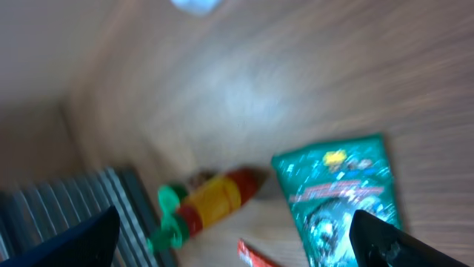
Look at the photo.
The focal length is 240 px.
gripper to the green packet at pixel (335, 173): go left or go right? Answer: Pretty sure it's right.
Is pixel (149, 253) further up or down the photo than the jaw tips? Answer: In the photo, pixel (149, 253) appears further down.
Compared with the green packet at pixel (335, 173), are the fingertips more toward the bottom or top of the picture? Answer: The fingertips are nearer the bottom of the picture than the green packet at pixel (335, 173).
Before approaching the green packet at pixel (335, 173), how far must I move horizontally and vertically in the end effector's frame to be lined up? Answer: Go 0.119 m to the right and 0.093 m down.
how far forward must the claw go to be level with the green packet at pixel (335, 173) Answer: 0.170 m in the pointing direction.
